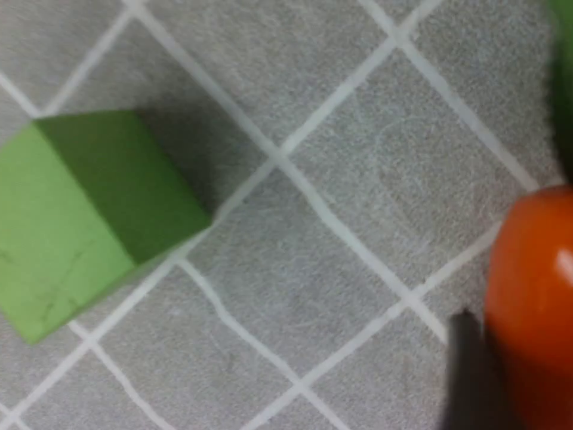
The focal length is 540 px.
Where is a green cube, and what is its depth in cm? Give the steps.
Position in the image: (71, 220)
Opposite edges: (15, 135), (117, 285)
Span in pixels = √((117 - 15)² + (285 - 135)²) = 181 px
True span ≈ 3.4 cm
Distance = focal length · true span / span in pixels = 540 · 3.4 / 181 = 10.1 cm
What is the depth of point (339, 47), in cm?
12.8
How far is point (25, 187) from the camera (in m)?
0.106
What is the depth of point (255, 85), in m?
0.133
